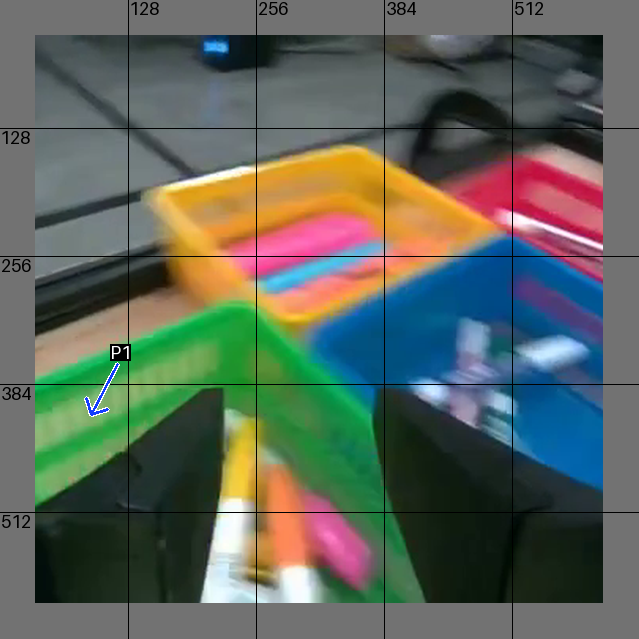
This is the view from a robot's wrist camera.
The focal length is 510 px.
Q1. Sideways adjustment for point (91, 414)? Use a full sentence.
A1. The horizontal offset in the image from the tool tip to point (91, 414) is 0.069 m to the left.

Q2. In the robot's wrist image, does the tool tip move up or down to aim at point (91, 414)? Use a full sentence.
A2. For the fingers to point right at point (91, 414), the wrist-cam view says move down.

